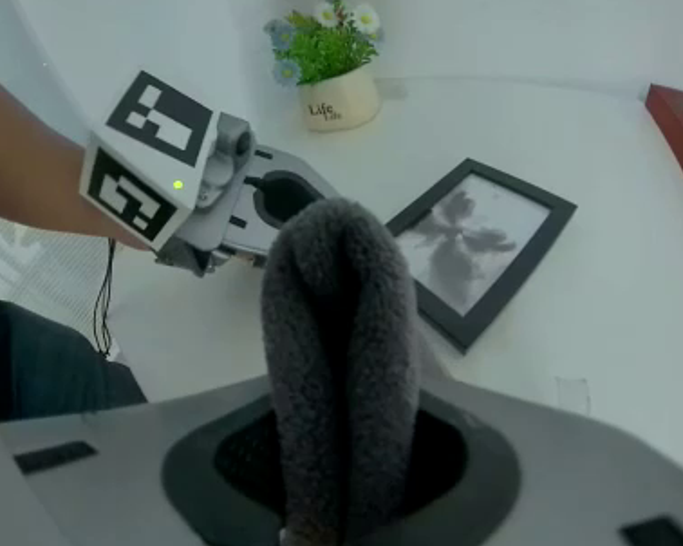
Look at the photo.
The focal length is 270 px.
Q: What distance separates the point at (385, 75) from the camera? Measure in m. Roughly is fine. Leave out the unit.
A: 0.44
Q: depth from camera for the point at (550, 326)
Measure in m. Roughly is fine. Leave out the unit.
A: 0.15
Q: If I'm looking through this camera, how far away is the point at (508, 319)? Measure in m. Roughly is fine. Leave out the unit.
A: 0.17
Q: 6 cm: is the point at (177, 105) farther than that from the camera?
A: yes
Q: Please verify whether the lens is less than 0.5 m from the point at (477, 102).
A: yes
